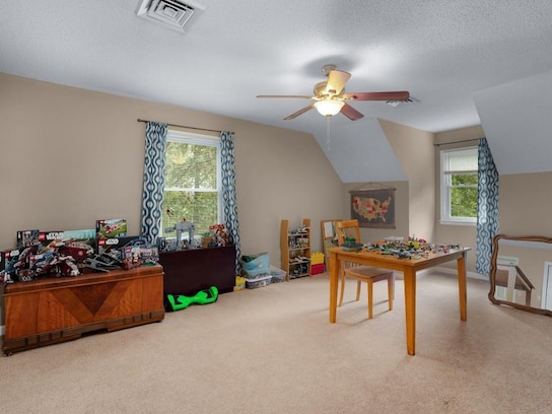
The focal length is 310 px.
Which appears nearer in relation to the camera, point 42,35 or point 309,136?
point 42,35

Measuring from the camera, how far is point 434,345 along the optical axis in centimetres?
264

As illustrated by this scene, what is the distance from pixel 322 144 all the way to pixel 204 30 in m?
3.63

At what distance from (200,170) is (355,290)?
2713 millimetres

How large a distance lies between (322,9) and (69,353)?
3219mm

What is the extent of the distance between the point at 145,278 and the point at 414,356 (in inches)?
102

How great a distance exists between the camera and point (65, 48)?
8.24ft

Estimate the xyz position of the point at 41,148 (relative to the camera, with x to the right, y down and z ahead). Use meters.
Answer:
(-2.36, -0.59, 3.20)

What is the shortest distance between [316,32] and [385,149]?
2.96 m

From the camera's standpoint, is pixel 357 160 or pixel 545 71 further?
pixel 357 160

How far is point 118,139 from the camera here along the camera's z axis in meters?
3.64

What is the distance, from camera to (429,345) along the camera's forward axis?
2.64 meters

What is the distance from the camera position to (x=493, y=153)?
387 centimetres

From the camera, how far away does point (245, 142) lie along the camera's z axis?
4.66m

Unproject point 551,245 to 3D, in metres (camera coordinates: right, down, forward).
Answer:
(3.14, 0.43, 3.48)

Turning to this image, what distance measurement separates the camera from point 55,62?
2.77 meters

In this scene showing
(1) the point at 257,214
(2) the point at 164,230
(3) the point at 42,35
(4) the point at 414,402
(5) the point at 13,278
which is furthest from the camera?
(1) the point at 257,214

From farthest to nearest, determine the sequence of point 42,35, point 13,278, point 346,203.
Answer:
point 346,203
point 13,278
point 42,35

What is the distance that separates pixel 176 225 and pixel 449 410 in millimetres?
3220

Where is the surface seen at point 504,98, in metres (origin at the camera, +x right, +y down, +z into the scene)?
(2.43, -1.14, 3.25)

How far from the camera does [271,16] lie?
2.02 metres

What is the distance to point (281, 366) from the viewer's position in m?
2.33

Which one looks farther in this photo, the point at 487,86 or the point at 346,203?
the point at 346,203
